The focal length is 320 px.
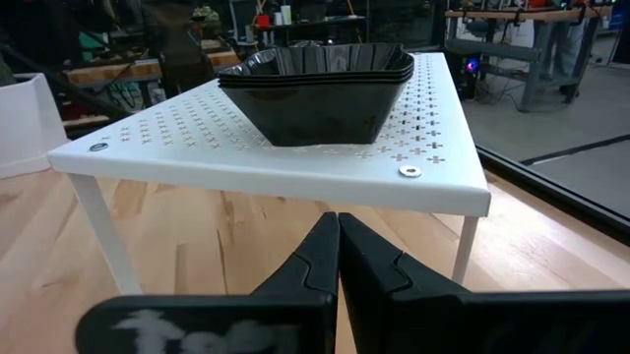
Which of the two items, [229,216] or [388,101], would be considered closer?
[388,101]

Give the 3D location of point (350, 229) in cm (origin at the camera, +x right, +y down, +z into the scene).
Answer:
(1.0, 1.5, 9.0)

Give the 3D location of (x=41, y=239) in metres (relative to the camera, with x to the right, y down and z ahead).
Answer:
(-0.312, 0.072, 0.361)

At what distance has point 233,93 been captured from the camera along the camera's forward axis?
14.4 centimetres

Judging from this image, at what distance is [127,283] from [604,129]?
354.7 centimetres

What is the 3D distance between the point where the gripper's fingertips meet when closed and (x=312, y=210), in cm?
27.2

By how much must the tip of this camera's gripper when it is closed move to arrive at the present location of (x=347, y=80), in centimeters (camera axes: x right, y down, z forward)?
(0.3, -5.8, 2.2)

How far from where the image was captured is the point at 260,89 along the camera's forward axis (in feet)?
0.454

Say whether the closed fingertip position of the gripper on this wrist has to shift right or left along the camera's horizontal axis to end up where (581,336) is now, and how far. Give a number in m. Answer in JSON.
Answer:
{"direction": "right", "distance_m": 0.020}

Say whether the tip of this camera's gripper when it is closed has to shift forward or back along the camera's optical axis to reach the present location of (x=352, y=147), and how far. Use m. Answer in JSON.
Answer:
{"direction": "forward", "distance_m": 0.051}

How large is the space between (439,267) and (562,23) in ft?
12.428

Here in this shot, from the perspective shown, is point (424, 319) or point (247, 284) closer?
point (424, 319)

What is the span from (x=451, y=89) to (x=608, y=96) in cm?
439.0

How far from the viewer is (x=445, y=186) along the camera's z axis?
125mm

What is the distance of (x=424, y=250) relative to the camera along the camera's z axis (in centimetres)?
31.0

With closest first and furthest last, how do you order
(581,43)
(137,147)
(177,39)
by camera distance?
1. (137,147)
2. (177,39)
3. (581,43)

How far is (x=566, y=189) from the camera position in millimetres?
362

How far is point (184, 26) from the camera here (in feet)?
1.982

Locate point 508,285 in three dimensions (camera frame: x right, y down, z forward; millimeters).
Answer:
(165, 92, 268)

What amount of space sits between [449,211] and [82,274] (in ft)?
1.124

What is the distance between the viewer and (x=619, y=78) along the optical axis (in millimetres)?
3852

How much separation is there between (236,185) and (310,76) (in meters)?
0.062

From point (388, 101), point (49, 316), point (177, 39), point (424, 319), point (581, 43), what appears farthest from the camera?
point (581, 43)

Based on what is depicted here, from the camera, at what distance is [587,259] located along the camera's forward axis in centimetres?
28.7

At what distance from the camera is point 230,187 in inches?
6.10

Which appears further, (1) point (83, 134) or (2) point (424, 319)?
(1) point (83, 134)

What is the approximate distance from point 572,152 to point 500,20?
1764 millimetres
